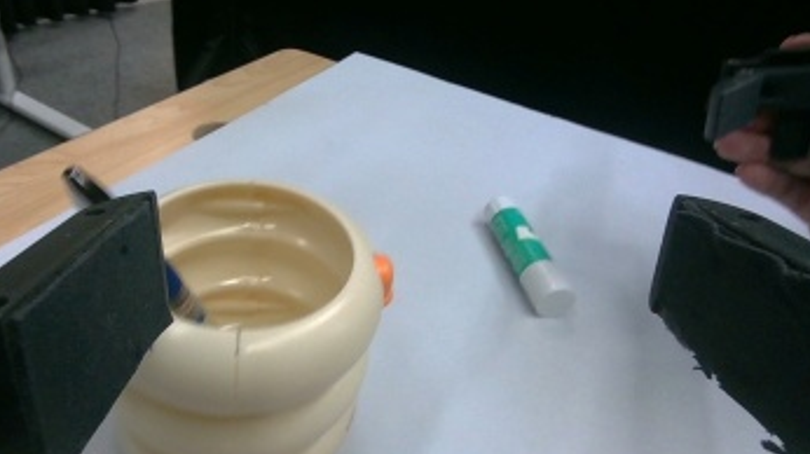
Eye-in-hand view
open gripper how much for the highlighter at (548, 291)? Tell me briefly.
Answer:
The highlighter at (548, 291) is approximately 0.024 metres in width.
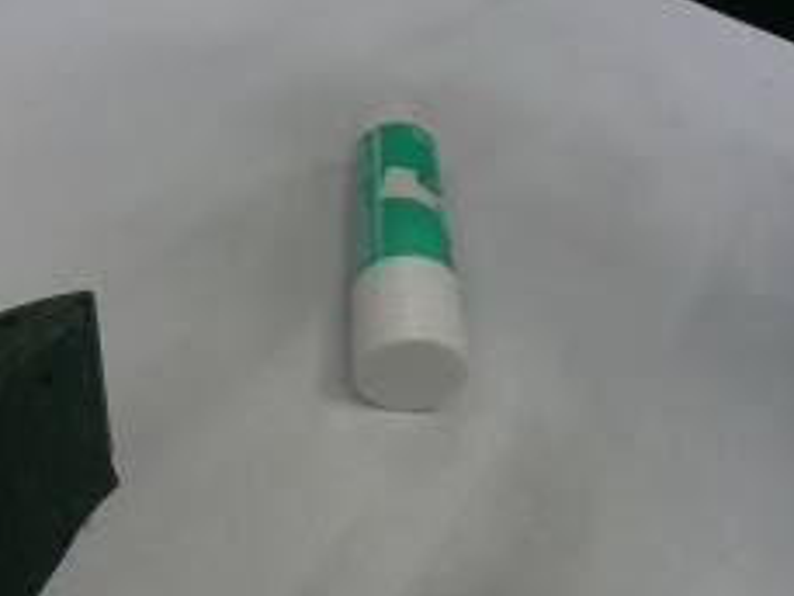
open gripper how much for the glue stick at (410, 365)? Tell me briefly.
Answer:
The glue stick at (410, 365) is approximately 0.021 metres in width.
